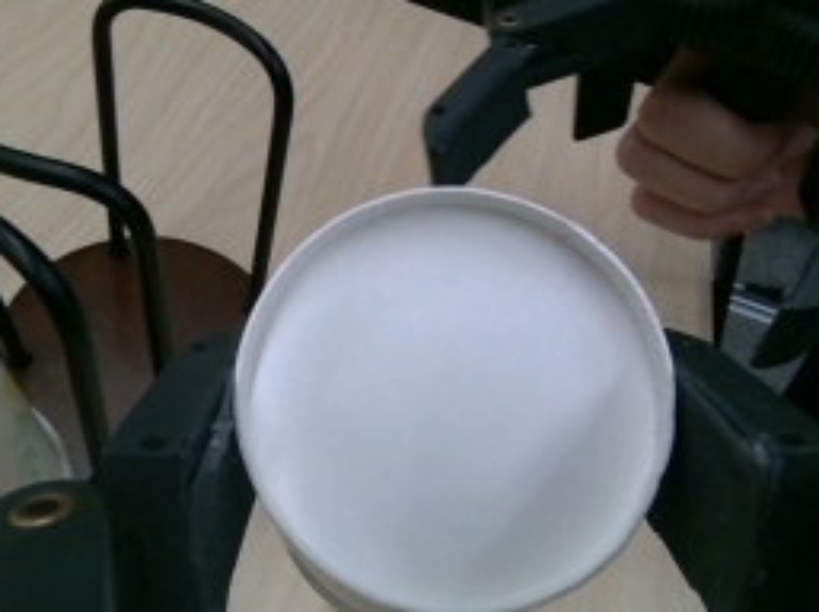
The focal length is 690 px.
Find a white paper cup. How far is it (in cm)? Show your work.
Location: (454, 371)
Edges: (358, 208), (552, 596)
Apparent size = √((552 − 358)² + (596 − 208)²) = 434 px
Physical size ≈ 5.1 cm
Distance from the camera = focal length × physical size / apparent size = 690 × 5.1 / 434 = 8.1 cm
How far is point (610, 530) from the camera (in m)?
0.079
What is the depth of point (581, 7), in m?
0.167
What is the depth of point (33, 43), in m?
0.394
